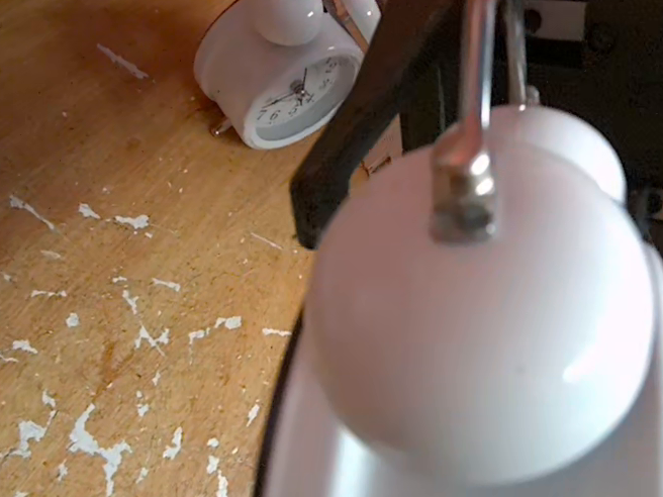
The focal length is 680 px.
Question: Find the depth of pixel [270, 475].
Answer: 74 millimeters

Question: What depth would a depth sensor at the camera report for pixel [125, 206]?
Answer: 351 millimeters

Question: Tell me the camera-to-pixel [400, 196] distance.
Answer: 75 millimeters

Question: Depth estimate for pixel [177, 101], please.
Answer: 399 millimeters

